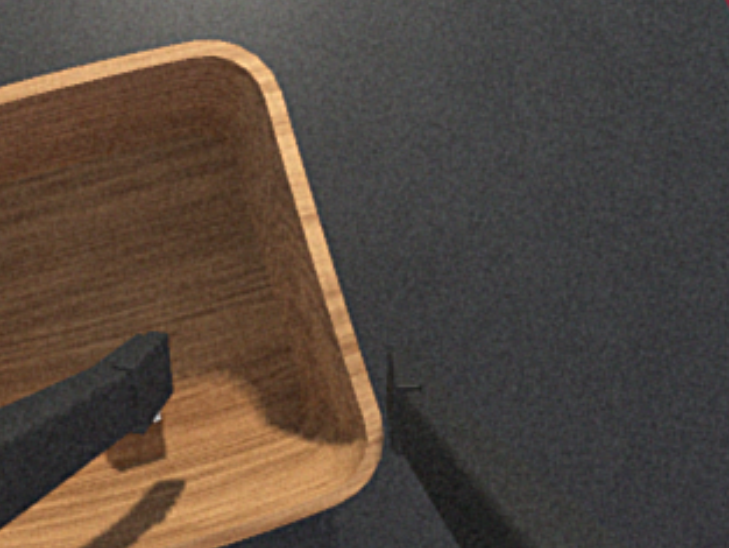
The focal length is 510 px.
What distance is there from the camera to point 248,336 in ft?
0.729

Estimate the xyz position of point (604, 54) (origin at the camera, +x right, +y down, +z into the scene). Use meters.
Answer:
(0.172, -0.147, 0.309)

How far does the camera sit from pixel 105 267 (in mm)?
201

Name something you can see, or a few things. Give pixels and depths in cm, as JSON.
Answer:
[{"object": "bin", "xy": [73, 262], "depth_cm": 19.6}]

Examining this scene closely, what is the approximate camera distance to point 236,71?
143 mm

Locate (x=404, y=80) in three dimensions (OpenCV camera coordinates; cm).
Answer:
(2.1, -10.0, 25.4)

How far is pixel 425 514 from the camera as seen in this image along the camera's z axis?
254 millimetres

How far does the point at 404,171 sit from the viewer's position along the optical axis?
0.828 ft

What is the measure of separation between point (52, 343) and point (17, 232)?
5.1 cm

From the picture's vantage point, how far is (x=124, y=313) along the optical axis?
8.02 inches

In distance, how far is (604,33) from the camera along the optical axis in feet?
1.021

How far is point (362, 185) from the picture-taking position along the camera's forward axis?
0.803ft
